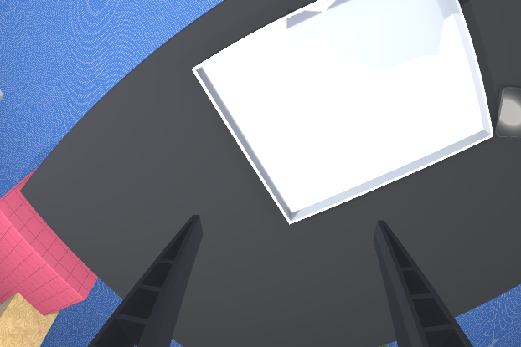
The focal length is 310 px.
If you compare the point at (x=147, y=252) and the point at (x=329, y=103), the one nearest the gripper jaws is the point at (x=329, y=103).
Along the tool axis, the tray at (x=351, y=93) sits beyond the tool tip by 25.8 centimetres.
The left/right gap between the gripper fingers and the tray at (x=351, y=93) measures 6.8 centimetres right.
Measured left/right from the fingertips, the point at (x=247, y=74) sits 5.1 centimetres left.
Counting only the direction the gripper points, the point at (x=247, y=74) is ahead of the jaw tips by 25.8 centimetres.
